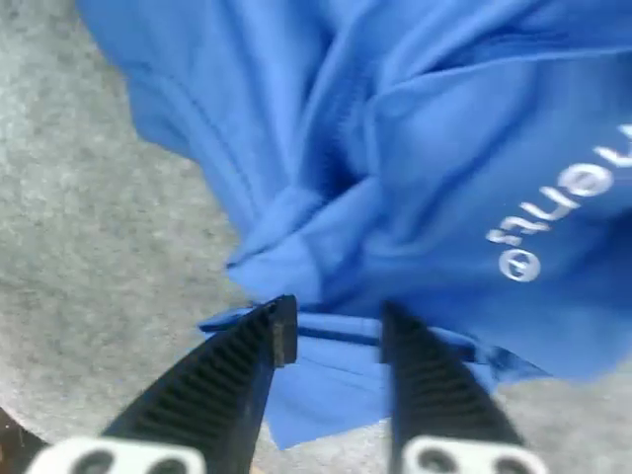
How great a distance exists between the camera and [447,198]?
0.514ft

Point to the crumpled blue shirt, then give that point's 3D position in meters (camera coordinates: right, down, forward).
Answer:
(444, 148), at (0.039, -0.029, 0.146)

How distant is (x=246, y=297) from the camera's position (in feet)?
0.637

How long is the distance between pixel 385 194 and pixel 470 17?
0.194 feet

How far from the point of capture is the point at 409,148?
0.483 ft

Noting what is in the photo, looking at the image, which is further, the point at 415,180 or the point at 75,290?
the point at 75,290

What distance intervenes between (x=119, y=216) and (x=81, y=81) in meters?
0.051

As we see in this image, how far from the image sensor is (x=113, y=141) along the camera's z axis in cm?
16.3

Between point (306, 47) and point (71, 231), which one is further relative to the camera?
point (71, 231)

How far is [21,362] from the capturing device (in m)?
0.203

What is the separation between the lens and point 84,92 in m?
0.155

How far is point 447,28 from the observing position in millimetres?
131

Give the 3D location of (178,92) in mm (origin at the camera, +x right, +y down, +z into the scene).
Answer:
(-49, -48, 149)

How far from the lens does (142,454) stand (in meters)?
0.073

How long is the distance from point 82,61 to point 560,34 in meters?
0.153

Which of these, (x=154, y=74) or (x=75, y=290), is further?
(x=75, y=290)

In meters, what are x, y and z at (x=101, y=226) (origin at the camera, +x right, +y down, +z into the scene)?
(-0.088, -0.004, 0.176)

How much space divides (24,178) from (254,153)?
0.090 m
